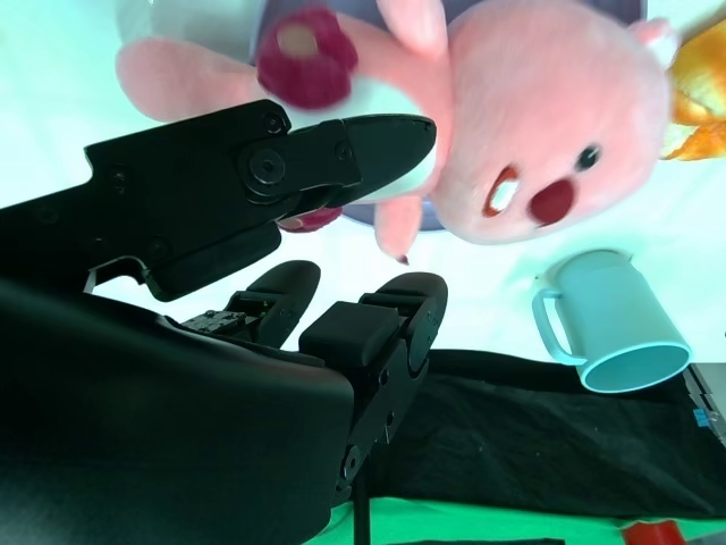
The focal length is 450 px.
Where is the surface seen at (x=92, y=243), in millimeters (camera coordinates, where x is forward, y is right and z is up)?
(68, -42, 5)

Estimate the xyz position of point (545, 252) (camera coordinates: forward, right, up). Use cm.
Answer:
(37.5, 15.0, 1.9)

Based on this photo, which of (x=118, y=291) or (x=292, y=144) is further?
(x=118, y=291)

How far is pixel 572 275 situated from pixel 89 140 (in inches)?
14.56

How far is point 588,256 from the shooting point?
0.375 meters

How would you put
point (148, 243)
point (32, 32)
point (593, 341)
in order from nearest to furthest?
point (148, 243) → point (32, 32) → point (593, 341)

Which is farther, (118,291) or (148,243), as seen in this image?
(118,291)

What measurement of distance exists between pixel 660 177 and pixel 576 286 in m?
0.101

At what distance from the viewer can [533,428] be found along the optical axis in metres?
0.732

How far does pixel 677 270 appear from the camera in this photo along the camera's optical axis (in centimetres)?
40.4

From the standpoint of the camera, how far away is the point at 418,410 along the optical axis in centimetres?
72.2

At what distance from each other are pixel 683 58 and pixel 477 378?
1.921 ft

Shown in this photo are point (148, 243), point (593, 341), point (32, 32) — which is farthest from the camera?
point (593, 341)

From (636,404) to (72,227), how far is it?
0.907 metres

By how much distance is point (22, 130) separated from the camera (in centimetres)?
26.7

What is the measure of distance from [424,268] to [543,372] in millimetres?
470

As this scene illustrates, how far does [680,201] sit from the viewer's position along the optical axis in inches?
13.31

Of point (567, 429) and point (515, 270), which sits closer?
point (515, 270)

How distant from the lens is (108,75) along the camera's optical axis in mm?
246

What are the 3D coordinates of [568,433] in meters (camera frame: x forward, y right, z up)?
(0.737, 0.337, -0.261)

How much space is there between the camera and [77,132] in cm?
27.1

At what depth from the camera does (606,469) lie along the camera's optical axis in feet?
2.404

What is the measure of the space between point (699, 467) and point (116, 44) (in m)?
0.996
